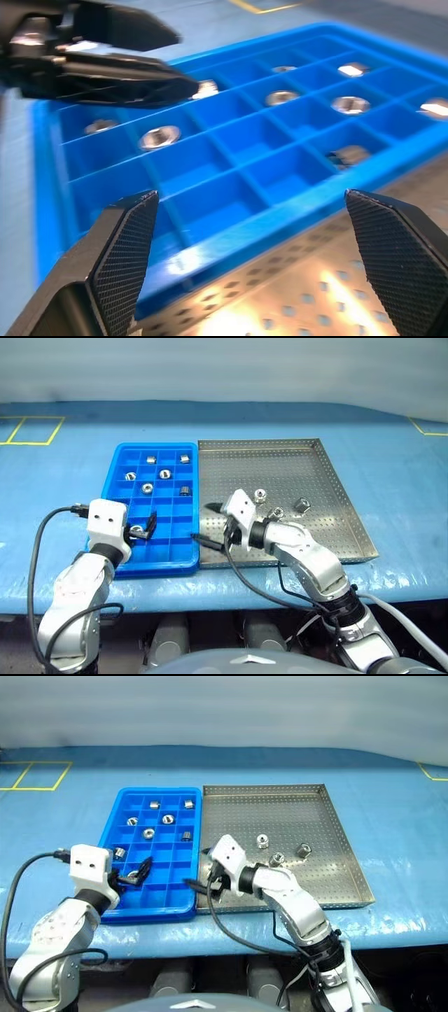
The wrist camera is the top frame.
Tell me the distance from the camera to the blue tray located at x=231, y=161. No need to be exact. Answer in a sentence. Its depth is about 20cm.
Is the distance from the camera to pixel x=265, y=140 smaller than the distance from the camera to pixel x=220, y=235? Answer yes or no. no
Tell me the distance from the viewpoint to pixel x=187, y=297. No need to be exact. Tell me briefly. Approximately 15cm.
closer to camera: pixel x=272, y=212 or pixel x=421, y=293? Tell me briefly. Going with pixel x=421, y=293.
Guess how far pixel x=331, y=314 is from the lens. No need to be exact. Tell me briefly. Looks like 16cm.
